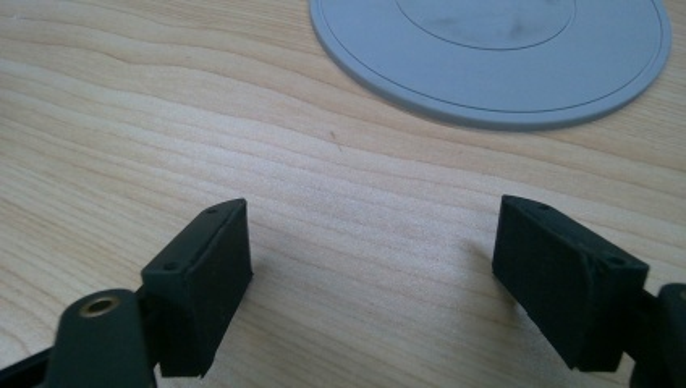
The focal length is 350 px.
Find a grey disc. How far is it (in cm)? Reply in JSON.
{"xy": [520, 65], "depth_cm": 14.1}
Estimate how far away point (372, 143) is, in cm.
12.7
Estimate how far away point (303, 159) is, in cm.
12.3
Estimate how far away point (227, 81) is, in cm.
14.3
